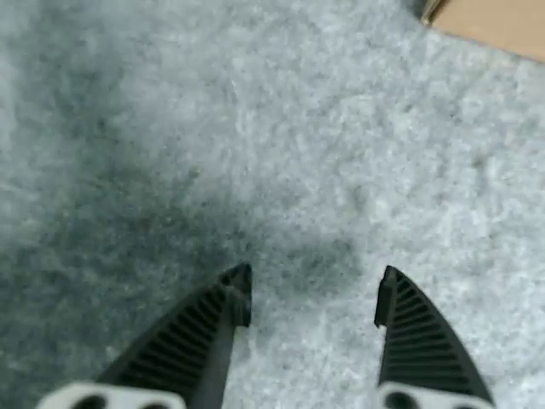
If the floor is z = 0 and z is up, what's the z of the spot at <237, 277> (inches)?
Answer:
0.8
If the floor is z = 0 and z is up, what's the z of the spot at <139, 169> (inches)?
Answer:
0.0
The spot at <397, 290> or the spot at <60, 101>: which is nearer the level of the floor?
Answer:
spot at <60, 101>
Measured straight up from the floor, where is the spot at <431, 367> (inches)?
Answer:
1.9
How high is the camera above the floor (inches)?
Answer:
5.3
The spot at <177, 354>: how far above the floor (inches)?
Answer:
1.7
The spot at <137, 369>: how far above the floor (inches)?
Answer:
1.9
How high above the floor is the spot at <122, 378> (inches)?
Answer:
2.0
